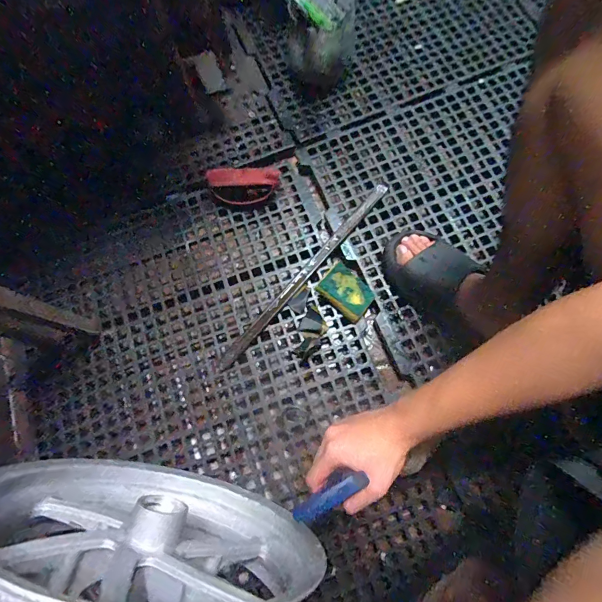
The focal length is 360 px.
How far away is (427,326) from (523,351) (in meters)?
0.33

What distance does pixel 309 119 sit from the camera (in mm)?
792

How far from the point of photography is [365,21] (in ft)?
2.78

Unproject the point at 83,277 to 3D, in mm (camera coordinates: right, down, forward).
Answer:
(-426, -46, 708)

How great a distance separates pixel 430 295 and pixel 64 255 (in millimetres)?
693

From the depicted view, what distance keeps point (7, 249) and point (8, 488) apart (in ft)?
1.40

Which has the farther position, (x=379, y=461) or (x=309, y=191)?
(x=309, y=191)

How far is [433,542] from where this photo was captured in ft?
1.88

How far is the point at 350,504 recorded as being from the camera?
1.254 feet

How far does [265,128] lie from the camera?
2.604 ft

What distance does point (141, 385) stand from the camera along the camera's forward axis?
0.66 metres

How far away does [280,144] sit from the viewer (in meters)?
0.79

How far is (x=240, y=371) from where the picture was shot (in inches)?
25.74

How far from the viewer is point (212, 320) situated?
691 mm

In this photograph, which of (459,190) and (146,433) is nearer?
(146,433)

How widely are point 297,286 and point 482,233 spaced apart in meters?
0.37

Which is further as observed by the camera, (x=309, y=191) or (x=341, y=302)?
(x=309, y=191)

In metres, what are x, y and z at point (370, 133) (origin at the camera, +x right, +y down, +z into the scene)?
(0.149, -0.360, 0.780)

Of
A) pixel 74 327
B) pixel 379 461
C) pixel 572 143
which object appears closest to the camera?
pixel 379 461

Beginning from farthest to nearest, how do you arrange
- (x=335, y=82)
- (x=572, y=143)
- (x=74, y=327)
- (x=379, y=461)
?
(x=335, y=82), (x=74, y=327), (x=572, y=143), (x=379, y=461)

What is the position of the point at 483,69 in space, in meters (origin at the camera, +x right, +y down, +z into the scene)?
(0.406, -0.517, 0.808)

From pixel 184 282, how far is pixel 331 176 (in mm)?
373

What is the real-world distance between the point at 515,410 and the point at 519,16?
3.197 feet
